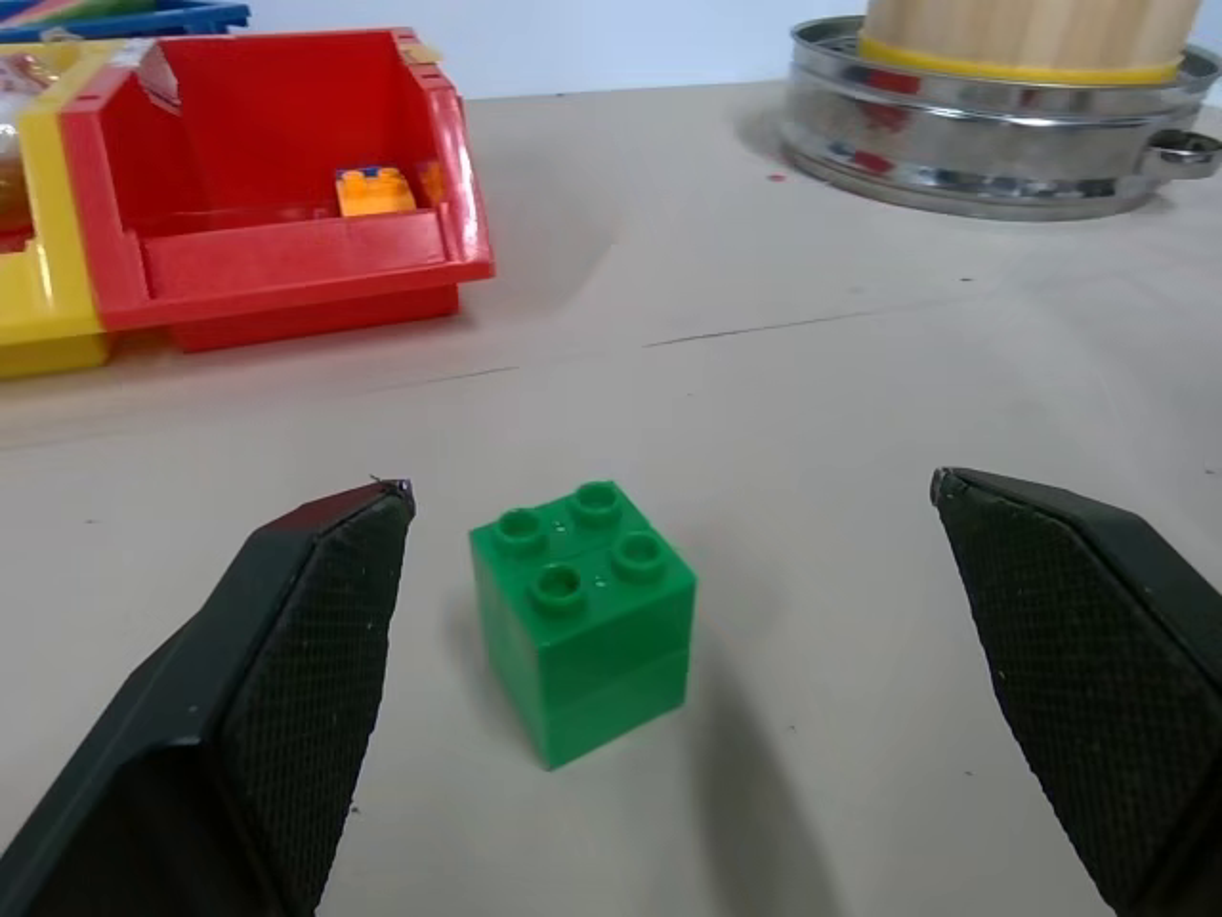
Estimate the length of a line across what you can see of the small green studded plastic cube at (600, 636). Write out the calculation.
Actual size ~ 4.6 cm
Edges: (536, 507), (644, 723)
Size in the image = sqrt((644 - 536)**2 + (723 - 507)**2) = 241 px
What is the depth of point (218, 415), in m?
0.234
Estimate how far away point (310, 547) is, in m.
0.073
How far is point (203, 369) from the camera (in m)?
0.252
